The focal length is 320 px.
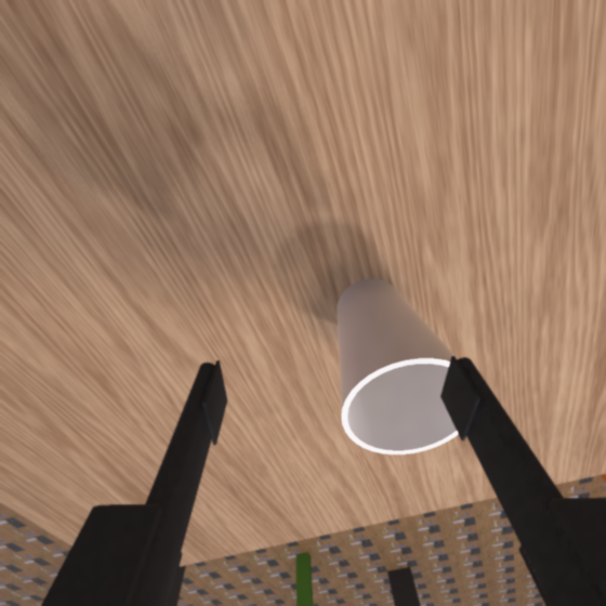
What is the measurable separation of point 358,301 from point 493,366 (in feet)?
0.60

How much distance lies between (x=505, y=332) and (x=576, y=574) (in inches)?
10.23

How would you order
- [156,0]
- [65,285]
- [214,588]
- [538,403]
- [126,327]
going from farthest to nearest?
[214,588]
[538,403]
[126,327]
[65,285]
[156,0]

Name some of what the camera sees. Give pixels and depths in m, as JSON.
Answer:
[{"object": "cup", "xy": [396, 394], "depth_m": 0.233}]

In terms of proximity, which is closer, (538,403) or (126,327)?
(126,327)

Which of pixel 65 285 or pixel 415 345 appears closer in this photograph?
pixel 415 345

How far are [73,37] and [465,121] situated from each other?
0.776 ft

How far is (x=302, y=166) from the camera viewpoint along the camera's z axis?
218mm

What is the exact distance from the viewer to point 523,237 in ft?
0.82

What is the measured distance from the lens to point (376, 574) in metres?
2.16

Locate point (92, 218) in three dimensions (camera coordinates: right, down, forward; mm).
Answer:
(-150, -61, 230)

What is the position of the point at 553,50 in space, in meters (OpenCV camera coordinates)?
(0.148, -0.149, 0.190)

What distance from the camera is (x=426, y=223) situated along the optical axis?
242 mm

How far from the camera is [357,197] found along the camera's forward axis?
0.754 ft

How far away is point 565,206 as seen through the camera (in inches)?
9.41

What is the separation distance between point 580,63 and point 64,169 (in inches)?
13.01

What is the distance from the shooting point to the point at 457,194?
231 millimetres

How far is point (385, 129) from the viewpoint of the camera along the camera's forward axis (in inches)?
8.20
